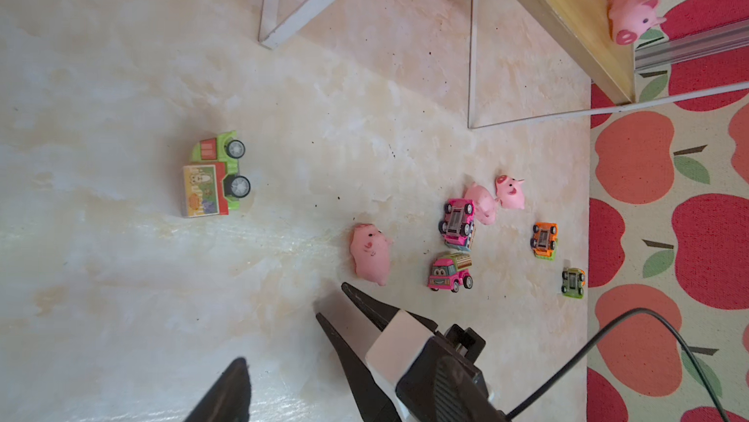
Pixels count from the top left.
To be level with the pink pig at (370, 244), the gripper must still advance 17.3 centimeters.
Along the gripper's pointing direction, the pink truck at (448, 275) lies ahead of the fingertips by 20.3 centimeters.
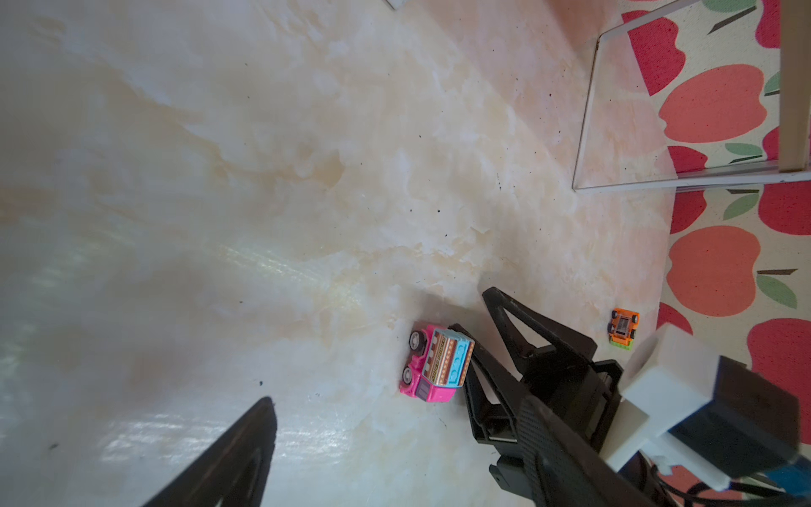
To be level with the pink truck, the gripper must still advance 6.6 centimeters.
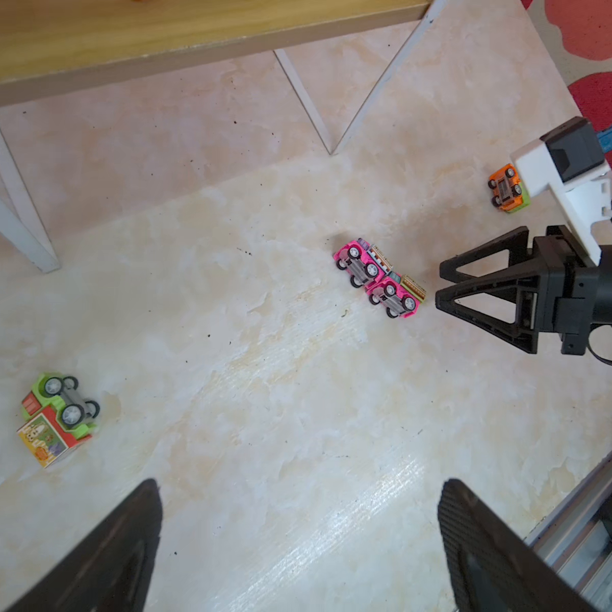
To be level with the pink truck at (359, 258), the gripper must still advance 24.2 centimeters.
